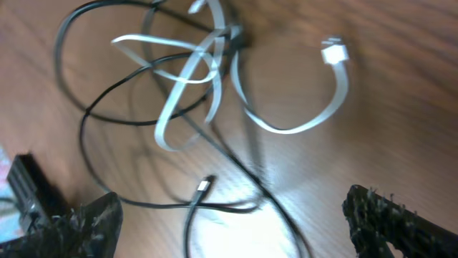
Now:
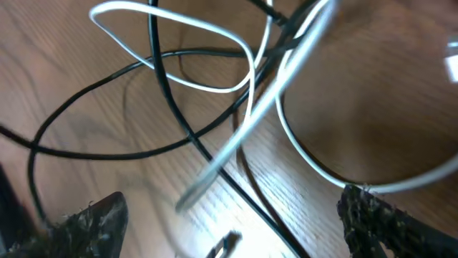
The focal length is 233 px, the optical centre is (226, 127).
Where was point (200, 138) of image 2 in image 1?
[185, 114]
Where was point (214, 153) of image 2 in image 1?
[198, 124]
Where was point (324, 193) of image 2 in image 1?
[265, 139]
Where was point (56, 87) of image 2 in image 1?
[79, 90]
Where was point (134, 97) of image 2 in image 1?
[141, 91]
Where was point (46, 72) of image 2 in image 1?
[69, 79]
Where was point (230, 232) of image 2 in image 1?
[210, 175]
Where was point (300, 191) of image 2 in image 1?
[252, 140]
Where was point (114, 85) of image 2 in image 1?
[125, 84]
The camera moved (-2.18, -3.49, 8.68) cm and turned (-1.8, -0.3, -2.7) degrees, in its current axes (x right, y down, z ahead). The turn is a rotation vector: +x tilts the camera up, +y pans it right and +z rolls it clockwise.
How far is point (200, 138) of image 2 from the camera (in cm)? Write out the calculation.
Same point in image 1: (185, 114)
Lens distortion: small
With the camera's turn undone = (185, 114) rotated by (1.8, 0.3, 2.7) degrees = (187, 105)
Disparity in y = 105 − 138 = -33 px
Pixels from centre = 105 − 127 = -22 px
Depth = (focal length × move down − pixels from centre × move ahead) / disparity = (233 × (-3.49) − (-22) × 8.68) / (-33) = (-813.17 − (-190.96)) / (-33) = -622.21 / (-33) = 18.9 cm
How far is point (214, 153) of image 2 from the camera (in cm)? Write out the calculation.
Same point in image 1: (198, 124)
Lens distortion: small
With the camera's turn undone = (198, 124) rotated by (1.8, 0.3, 2.7) degrees = (200, 115)
Disparity in y = 115 − 153 = -38 px
Pixels from centre = 115 − 127 = -12 px
Depth = (focal length × move down − pixels from centre × move ahead) / disparity = (233 × (-3.49) − (-12) × 8.68) / (-38) = (-813.17 − (-104.16)) / (-38) = -709.01 / (-38) = 18.7 cm
